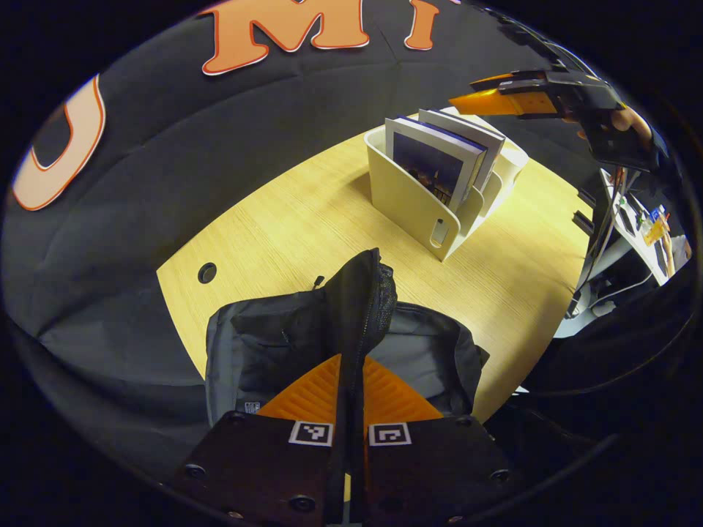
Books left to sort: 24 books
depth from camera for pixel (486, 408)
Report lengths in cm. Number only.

28.9

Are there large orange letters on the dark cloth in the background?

Yes, large orange letters can be seen on the dark cloth.

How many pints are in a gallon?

Eight pints

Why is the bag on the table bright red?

The bag on the table is actually black, not bright red.

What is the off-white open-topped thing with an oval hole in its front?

It is a holder or file organizer with books standing in it.

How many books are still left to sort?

There are 24 books left to sort.

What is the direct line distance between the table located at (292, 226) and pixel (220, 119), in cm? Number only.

31.3

